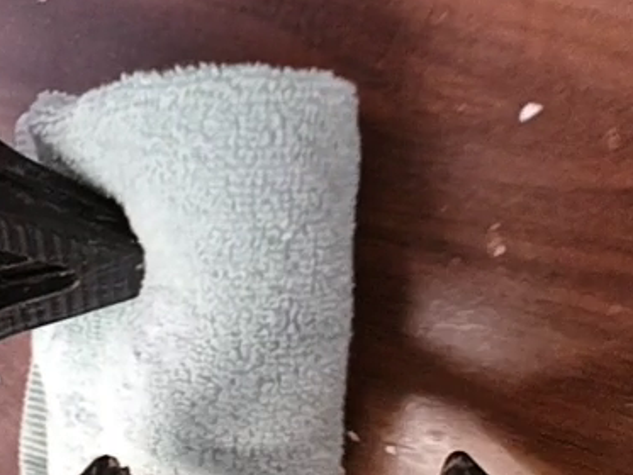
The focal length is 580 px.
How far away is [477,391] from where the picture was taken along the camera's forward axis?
0.365 ft

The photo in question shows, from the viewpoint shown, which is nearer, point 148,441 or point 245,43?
point 148,441

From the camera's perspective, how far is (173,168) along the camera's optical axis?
100mm

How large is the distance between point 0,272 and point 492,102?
10.9cm

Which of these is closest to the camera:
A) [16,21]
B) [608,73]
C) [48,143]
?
[608,73]

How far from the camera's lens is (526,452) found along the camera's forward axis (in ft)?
0.351

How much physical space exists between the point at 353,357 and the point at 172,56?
0.286 feet

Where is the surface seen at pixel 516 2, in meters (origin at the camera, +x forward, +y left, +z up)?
(0.096, -0.038, 0.042)

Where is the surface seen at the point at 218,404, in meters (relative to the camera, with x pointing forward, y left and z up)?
(0.101, 0.017, -0.031)

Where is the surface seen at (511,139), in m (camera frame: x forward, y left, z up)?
(0.101, -0.036, 0.017)

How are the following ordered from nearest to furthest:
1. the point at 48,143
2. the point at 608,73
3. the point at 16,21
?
the point at 608,73
the point at 48,143
the point at 16,21

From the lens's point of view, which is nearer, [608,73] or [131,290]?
[608,73]

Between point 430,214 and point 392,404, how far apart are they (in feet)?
0.139

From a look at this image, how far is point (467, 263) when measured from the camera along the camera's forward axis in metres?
0.109

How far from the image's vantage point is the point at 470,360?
11.1 centimetres

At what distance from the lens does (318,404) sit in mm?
102

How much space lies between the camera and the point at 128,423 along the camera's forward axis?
0.361 feet

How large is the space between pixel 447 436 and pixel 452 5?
8.7cm

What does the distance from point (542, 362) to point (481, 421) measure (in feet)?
0.060

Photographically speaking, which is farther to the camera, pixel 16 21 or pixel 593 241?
pixel 16 21

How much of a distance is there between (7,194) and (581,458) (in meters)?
0.123

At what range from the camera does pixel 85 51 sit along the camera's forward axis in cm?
15.9

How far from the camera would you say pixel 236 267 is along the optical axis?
0.326 feet
